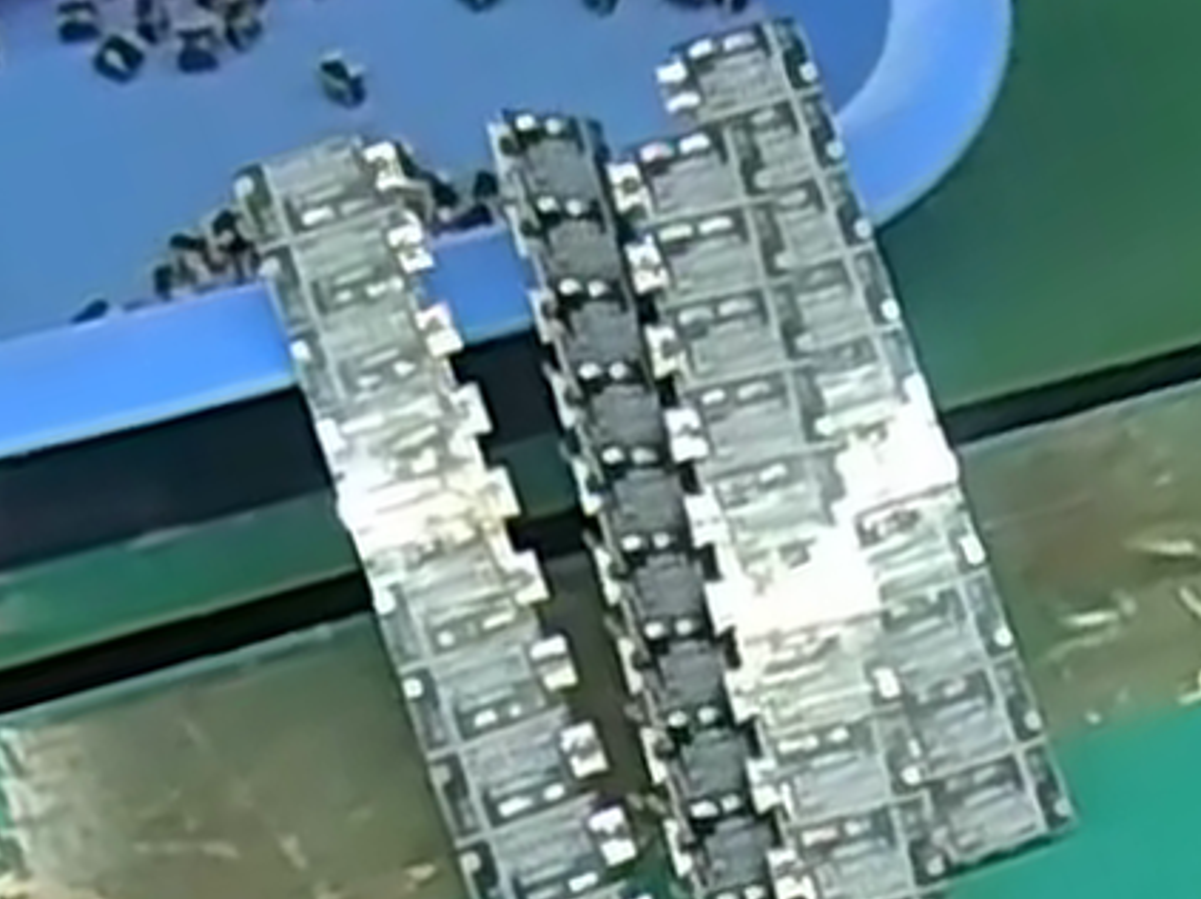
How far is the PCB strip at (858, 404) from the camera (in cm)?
27.6
